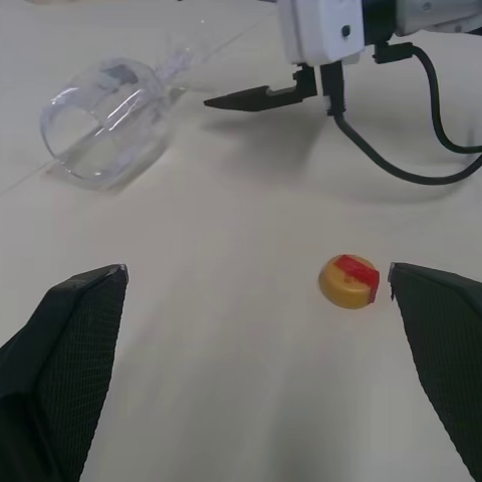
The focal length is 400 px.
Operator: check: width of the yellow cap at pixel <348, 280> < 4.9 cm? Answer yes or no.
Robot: yes
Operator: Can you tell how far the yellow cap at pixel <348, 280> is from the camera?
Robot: 211 mm
